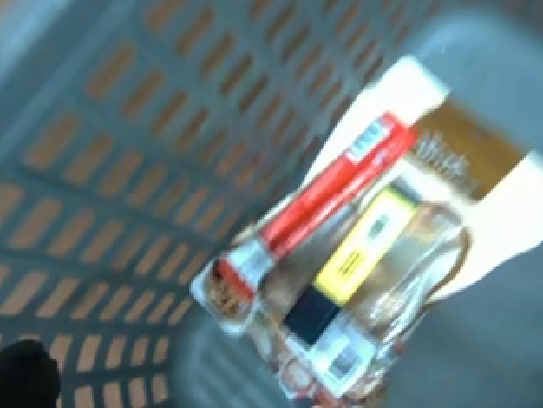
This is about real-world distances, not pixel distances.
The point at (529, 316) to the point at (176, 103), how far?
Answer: A string stretched from the point at (529, 316) to the point at (176, 103) would measure 24.9 cm.
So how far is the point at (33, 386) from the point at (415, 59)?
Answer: The segment joining the point at (33, 386) and the point at (415, 59) has a length of 35.3 cm.
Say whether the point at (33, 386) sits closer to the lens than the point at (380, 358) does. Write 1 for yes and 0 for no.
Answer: 1
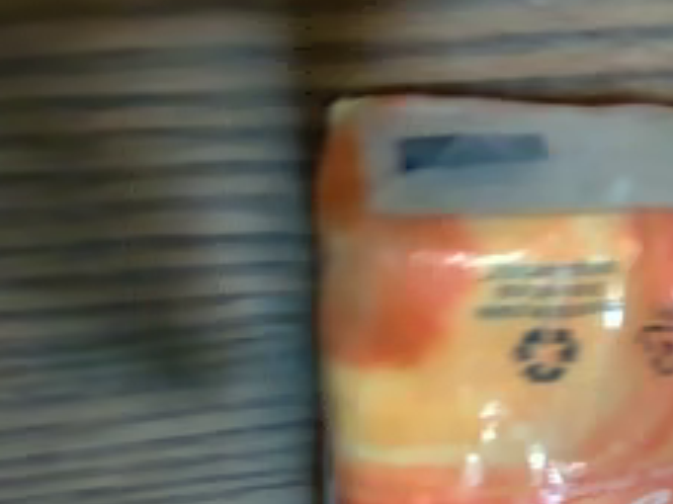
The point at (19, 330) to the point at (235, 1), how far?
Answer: A string stretched from the point at (19, 330) to the point at (235, 1) would measure 4.3 cm.
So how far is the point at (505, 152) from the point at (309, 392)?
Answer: The segment joining the point at (505, 152) and the point at (309, 392) has a length of 4.2 cm.
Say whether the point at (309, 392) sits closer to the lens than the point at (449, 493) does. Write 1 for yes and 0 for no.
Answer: 0
